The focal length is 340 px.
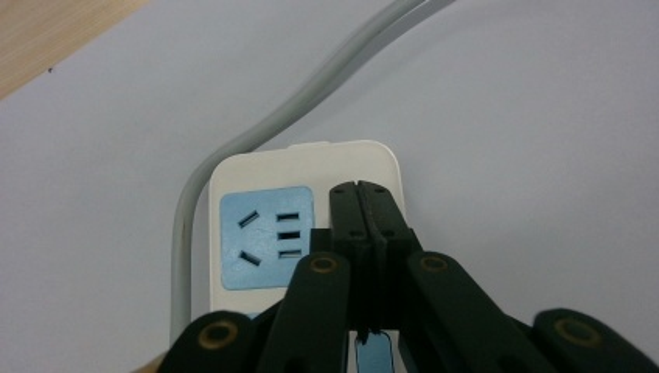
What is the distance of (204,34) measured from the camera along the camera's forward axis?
176 millimetres

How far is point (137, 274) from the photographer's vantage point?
5.98 inches

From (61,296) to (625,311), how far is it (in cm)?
23.8

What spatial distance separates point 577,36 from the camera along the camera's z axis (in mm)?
154

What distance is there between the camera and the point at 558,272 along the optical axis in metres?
0.133

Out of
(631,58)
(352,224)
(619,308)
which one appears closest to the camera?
(352,224)

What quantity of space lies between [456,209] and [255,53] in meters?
0.122

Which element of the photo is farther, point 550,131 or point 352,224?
point 550,131

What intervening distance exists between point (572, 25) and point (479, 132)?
70mm

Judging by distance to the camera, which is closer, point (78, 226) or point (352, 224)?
point (352, 224)

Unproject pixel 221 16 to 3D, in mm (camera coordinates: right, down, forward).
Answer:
(-57, -90, 178)

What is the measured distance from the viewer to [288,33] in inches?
6.72

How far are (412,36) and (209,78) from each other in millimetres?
103

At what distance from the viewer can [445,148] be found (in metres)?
0.149

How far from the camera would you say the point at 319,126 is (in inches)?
6.23

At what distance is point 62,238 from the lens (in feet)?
0.525

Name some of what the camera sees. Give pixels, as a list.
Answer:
- grey cable (257, 132)

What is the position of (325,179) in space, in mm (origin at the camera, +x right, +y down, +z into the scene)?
(-1, -2, 121)
